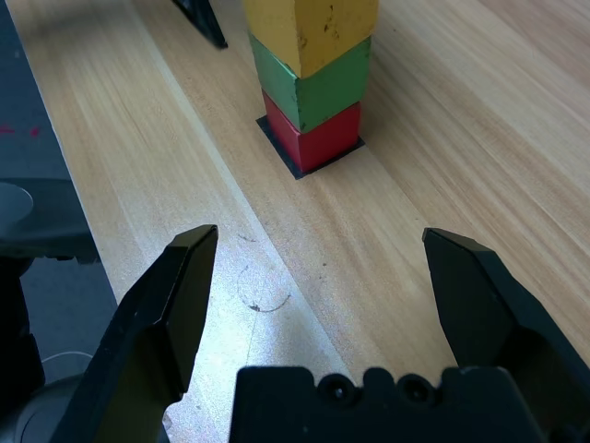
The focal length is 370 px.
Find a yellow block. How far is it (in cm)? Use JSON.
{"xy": [306, 32], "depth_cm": 13.3}
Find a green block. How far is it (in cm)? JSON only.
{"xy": [310, 101], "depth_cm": 17.0}
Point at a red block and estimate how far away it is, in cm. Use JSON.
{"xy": [310, 149], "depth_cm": 20.5}
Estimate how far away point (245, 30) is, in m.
0.277
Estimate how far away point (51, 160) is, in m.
1.284
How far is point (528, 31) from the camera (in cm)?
25.1
